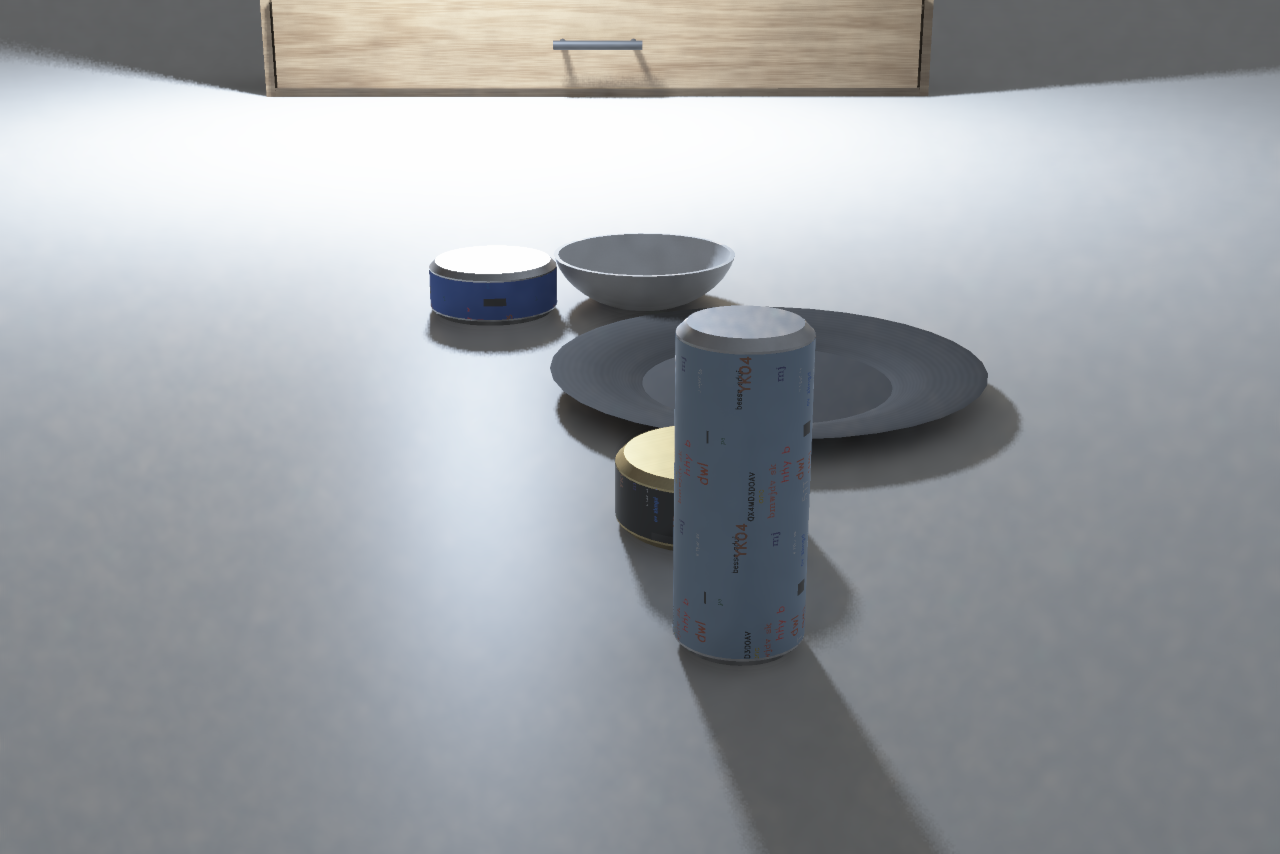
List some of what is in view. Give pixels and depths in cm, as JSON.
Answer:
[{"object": "bowl", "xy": [644, 261], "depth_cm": 122.1}]

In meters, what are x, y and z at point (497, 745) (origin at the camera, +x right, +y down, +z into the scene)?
(-0.051, 0.114, 0.616)

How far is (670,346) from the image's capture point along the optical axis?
1053mm

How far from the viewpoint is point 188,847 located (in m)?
0.555

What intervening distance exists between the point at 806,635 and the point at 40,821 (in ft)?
0.985

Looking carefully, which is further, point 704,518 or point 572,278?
point 572,278

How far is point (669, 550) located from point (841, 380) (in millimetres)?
259

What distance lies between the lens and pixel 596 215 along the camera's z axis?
143.0cm

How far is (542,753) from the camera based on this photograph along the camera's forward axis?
0.610m

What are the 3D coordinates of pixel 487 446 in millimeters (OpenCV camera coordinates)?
(-81, 10, 907)

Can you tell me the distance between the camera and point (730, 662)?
671 mm

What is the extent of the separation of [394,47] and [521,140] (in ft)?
1.069

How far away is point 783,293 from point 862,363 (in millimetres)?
178

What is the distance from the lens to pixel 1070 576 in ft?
2.472

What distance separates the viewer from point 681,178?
62.07 inches

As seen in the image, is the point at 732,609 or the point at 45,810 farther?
the point at 732,609

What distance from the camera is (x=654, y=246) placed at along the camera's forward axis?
1.224 m
